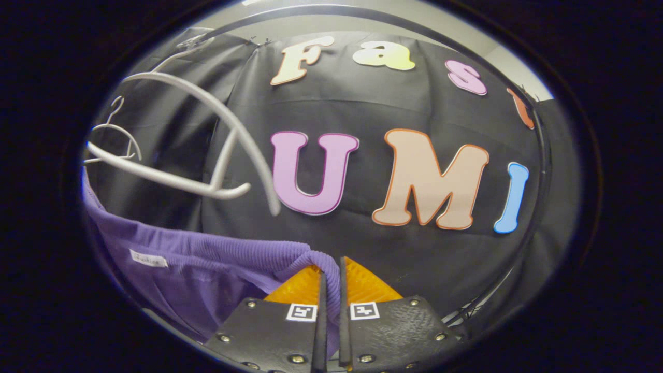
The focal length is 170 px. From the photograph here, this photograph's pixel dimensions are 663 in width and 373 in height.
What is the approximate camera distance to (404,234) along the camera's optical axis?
0.461m

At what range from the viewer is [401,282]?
450 millimetres

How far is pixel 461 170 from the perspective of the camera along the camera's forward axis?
1.227ft

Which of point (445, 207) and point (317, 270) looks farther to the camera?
point (445, 207)

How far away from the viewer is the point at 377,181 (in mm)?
457

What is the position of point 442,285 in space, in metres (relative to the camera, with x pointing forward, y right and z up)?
(0.417, 0.418, -0.412)

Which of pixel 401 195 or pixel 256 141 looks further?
pixel 256 141

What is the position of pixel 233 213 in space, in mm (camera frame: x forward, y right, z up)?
(539, -376, -101)

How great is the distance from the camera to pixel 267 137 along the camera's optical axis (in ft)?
1.726

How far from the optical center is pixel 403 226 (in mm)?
461

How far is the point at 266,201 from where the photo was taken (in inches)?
20.43

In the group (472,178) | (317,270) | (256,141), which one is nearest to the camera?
(317,270)

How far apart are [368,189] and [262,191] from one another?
0.345 m

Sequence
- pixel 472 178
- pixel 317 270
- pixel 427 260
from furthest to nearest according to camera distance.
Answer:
pixel 427 260 → pixel 472 178 → pixel 317 270

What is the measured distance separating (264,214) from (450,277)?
0.735 meters

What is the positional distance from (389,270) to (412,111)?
0.573m

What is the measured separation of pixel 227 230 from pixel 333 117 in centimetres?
61.6

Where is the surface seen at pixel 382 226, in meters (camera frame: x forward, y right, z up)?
(0.479, 0.153, -0.125)

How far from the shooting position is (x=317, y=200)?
498 mm

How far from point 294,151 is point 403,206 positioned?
0.392 metres

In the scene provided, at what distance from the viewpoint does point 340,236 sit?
1.580 feet

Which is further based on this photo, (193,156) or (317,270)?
(193,156)

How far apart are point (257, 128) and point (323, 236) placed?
0.504m
